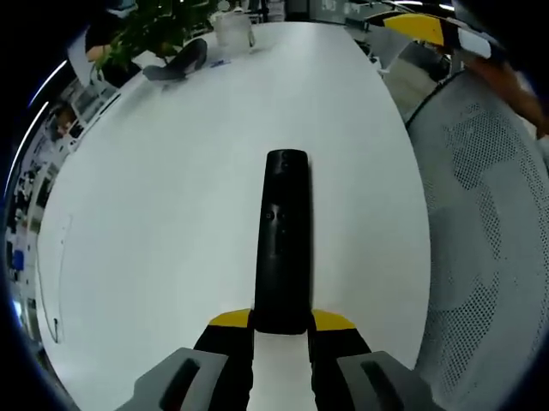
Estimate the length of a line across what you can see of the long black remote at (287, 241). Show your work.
True span ≈ 3.7 cm
Opposite edges: (258, 241), (311, 242)
Apparent span = √((311 - 258)² + (242 - 241)²) = 53 px
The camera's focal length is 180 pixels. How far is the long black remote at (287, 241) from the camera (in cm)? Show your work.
Distance = focal length × true span / apparent span = 180 × 3.7 / 53 = 12.6 cm
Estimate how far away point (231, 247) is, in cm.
14.8
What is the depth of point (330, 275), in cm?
13.7
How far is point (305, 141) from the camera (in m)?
0.18
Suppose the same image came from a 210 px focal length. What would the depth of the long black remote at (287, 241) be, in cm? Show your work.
Distance = focal length × true span / apparent span = 210 × 3.7 / 53 = 14.7 cm
